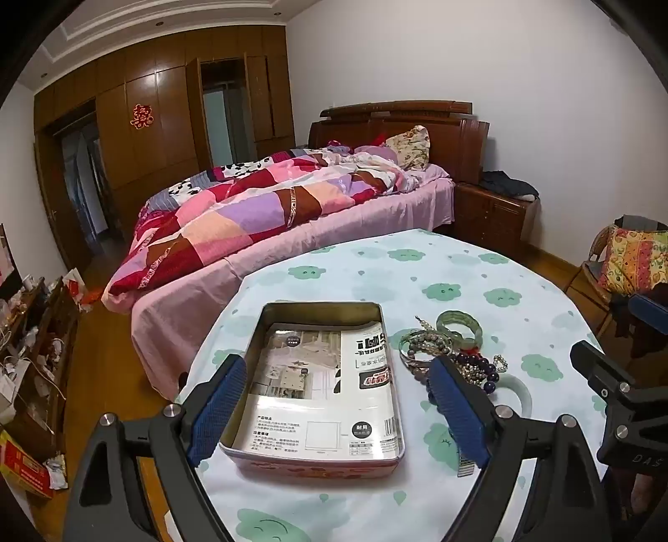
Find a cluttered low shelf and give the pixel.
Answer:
(34,334)

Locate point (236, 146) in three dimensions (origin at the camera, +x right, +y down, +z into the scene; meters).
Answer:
(-1.489, -2.103, 3.212)

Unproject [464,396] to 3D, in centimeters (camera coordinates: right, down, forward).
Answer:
(4.5, 3.9, 7.7)

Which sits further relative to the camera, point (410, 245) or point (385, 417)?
point (410, 245)

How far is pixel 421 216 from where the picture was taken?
1.393 metres

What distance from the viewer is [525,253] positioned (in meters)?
1.509

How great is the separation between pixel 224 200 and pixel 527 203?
170.3 centimetres

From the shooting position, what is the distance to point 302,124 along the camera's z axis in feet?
9.881

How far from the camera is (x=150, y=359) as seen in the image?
69.7 centimetres

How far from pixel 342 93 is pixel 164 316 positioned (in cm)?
278.6

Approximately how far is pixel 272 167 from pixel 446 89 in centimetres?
153.3

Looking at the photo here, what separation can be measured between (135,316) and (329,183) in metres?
1.042

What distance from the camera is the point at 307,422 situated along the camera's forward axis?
0.228 meters

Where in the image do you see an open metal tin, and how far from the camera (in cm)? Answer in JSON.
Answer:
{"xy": [322, 384], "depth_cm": 26.9}

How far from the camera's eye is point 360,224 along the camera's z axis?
3.720ft

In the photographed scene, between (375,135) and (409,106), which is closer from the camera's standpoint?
(409,106)

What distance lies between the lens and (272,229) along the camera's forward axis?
958 millimetres

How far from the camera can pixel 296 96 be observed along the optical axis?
9.188ft

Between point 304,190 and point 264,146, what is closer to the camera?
point 304,190
